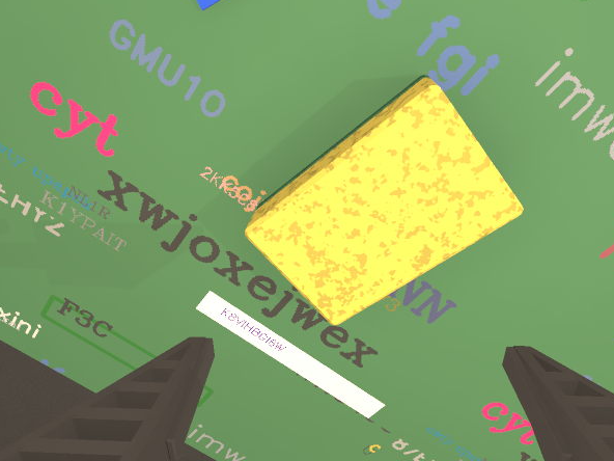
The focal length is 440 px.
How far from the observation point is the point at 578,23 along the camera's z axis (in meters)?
0.154

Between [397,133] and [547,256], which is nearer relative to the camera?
[397,133]

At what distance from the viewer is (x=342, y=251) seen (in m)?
0.172

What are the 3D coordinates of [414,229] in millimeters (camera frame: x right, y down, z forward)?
(40, 0, 165)

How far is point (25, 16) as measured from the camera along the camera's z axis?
0.173 meters

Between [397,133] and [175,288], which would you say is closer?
[397,133]

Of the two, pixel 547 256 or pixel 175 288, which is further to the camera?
pixel 175 288

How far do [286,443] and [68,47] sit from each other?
0.235 m

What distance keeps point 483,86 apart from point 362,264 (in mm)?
81

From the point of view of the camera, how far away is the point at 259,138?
0.184 m

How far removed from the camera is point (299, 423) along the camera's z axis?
0.258 metres

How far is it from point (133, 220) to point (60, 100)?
58mm

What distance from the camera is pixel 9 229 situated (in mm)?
218

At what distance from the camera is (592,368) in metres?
0.218

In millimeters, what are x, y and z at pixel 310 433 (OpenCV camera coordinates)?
(2, 120, 261)

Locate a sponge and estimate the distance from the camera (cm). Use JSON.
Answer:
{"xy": [383, 205], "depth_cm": 16.2}

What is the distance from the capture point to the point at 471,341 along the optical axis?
218 mm

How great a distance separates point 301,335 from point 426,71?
0.455 ft
